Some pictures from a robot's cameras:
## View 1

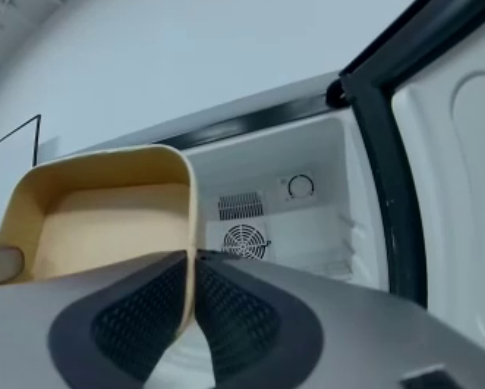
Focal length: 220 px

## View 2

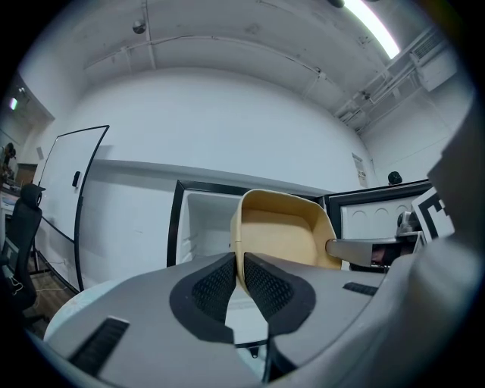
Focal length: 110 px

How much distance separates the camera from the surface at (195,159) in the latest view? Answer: Approximately 74.9 cm.
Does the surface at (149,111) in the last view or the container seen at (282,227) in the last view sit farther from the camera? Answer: The surface at (149,111) in the last view, by depth.
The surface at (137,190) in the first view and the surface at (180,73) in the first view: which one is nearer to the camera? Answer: Closer: the surface at (137,190) in the first view
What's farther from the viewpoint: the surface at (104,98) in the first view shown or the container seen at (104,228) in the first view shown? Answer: I'd go with the surface at (104,98) in the first view shown.
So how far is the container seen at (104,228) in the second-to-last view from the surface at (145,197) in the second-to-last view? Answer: About 4.0 cm.
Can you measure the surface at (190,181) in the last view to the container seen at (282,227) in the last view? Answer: The distance is about 20.9 cm.
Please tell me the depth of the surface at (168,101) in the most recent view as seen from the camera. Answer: Depth: 80.9 cm.
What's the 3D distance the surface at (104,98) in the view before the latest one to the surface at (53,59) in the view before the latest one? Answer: Approximately 90.9 cm.
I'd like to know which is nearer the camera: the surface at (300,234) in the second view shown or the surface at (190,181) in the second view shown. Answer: The surface at (300,234) in the second view shown is closer to the camera.
